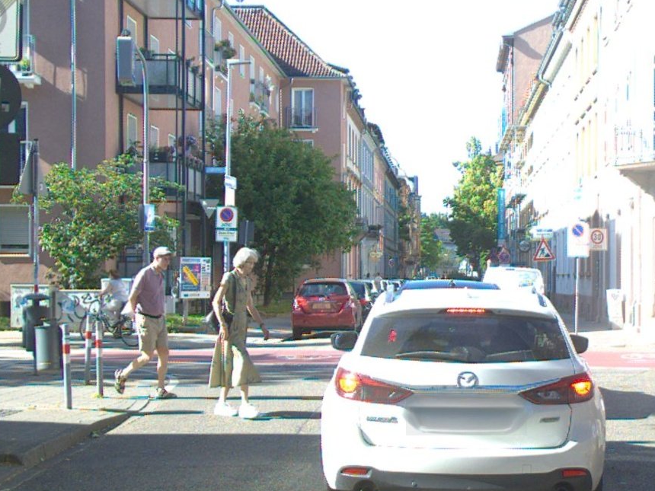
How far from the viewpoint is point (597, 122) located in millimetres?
43572

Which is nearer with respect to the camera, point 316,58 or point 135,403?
point 135,403

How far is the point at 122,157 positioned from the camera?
3713 centimetres

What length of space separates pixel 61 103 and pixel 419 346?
2999cm

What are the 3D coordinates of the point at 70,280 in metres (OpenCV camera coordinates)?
(-6.82, 0.92, 34.29)

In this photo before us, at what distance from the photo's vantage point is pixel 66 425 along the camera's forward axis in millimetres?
12361

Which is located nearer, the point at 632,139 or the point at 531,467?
the point at 531,467

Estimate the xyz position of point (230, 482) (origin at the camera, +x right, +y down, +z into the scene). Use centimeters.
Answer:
(-74, 174, 960)

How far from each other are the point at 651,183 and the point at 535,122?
137 ft

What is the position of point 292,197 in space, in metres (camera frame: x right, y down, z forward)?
(-1.20, -1.63, 44.31)

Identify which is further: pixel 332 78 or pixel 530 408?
pixel 332 78

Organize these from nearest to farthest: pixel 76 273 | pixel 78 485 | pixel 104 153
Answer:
pixel 78 485 < pixel 76 273 < pixel 104 153

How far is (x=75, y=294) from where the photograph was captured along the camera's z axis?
32.3 meters

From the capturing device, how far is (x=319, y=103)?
2820 inches

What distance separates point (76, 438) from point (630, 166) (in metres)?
22.1

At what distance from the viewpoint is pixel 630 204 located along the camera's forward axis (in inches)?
1369

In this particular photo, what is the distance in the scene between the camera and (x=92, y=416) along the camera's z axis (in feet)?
43.3

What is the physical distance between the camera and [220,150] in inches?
1763

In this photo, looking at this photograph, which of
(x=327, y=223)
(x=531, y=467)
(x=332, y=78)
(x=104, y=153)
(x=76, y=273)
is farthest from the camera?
(x=332, y=78)

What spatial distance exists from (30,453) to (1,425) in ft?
5.58

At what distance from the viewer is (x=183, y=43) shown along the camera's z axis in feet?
152

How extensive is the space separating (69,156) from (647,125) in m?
16.2

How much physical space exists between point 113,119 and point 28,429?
2555cm
